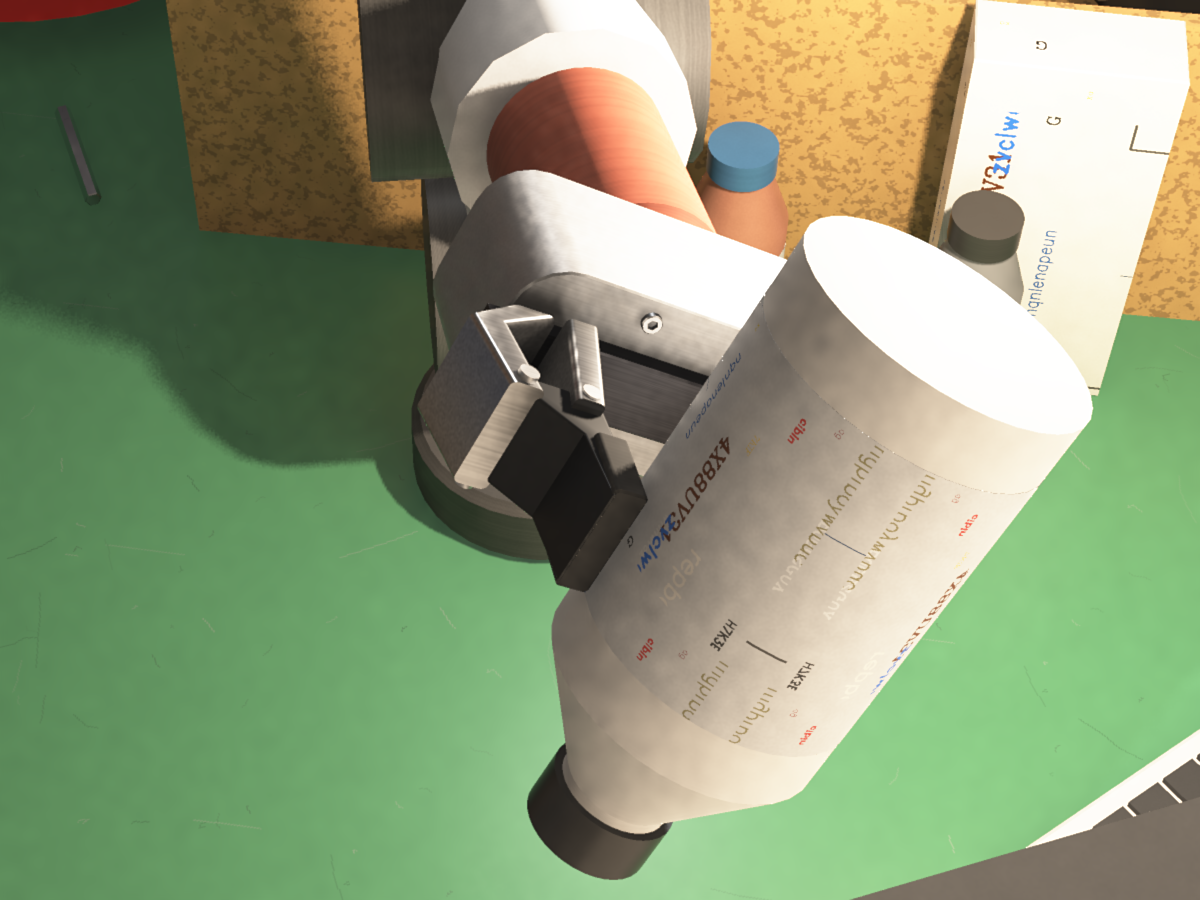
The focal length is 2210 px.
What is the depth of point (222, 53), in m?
0.99
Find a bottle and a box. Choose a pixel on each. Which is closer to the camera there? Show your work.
Bottle: at (797, 537), depth: about 41.4 cm
Box: at (1068, 154), depth: about 91.1 cm
Comparison: 41.4 < 91.1
Closer: bottle
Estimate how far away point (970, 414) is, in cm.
39.7
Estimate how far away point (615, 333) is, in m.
0.49
